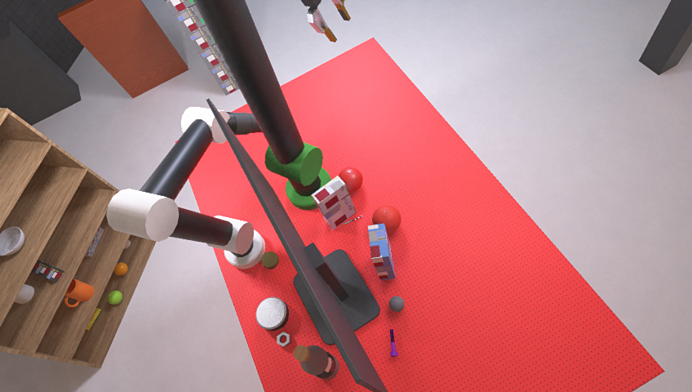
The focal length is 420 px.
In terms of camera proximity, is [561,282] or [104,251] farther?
[104,251]

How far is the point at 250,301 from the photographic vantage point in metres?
1.171

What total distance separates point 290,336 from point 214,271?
3.351 feet

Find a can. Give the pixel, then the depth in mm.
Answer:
[272,314], 1105 mm

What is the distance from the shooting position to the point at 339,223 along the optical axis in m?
1.218

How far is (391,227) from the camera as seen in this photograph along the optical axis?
3.722 feet

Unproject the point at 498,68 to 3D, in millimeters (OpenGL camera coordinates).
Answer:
(811, 681, -2247)

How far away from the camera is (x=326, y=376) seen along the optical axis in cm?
98.7

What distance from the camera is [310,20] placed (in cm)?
104.1

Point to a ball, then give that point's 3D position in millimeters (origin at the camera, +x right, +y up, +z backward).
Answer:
(397, 304), at (127, -269, -1050)

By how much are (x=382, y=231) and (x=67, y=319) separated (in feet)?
5.185

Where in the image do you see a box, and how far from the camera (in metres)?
[334, 202], 1.126 metres

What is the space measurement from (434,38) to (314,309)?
1.889 metres

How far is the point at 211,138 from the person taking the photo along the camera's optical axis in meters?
1.097

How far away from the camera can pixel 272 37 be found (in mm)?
2728

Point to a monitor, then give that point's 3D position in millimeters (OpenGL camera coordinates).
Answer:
(353, 283), at (21, -235, -1127)

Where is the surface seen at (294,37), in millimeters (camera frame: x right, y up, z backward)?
(-325, 1005, -2682)

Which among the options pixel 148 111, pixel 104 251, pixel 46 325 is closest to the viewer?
pixel 46 325

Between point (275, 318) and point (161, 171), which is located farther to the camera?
point (275, 318)

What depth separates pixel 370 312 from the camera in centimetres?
108.2

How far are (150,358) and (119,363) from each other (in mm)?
150
